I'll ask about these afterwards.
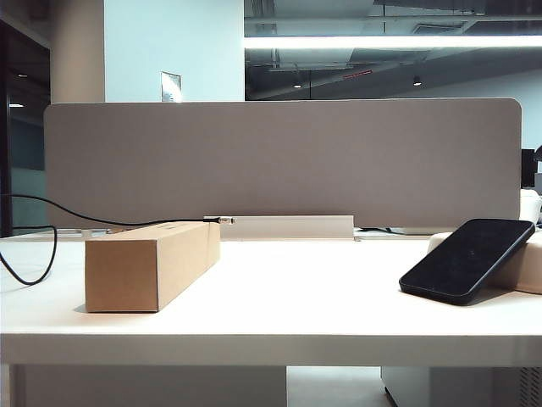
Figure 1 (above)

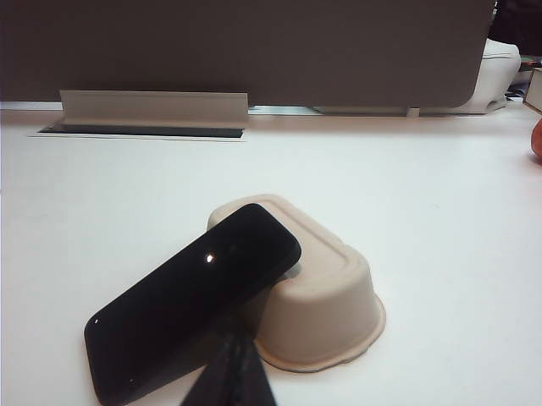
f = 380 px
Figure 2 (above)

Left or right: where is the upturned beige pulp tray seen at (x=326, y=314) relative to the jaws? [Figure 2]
Right.

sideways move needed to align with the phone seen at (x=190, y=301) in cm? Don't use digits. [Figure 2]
Left by five centimetres.

